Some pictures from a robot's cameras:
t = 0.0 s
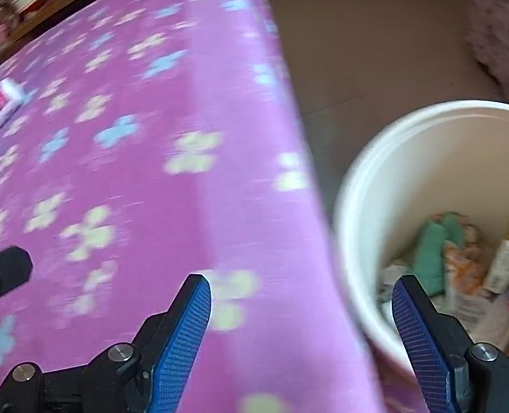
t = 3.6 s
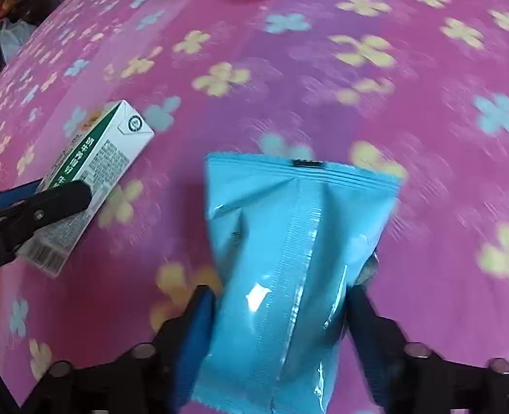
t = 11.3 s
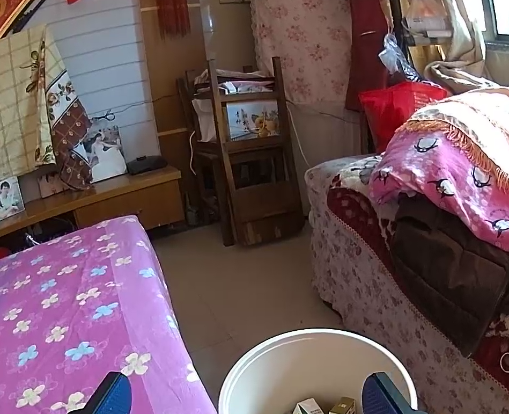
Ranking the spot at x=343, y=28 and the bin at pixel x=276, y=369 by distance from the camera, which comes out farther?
spot at x=343, y=28
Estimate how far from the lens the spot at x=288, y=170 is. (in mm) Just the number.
1664
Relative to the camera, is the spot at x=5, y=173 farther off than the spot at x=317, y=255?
Yes
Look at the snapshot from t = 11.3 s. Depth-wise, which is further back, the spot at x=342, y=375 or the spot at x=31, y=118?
spot at x=31, y=118
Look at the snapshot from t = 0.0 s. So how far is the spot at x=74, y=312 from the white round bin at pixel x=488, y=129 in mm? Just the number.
387
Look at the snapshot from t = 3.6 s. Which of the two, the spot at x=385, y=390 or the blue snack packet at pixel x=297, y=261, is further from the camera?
blue snack packet at pixel x=297, y=261
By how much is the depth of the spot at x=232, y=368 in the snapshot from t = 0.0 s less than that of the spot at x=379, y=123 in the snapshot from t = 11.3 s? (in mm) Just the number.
852
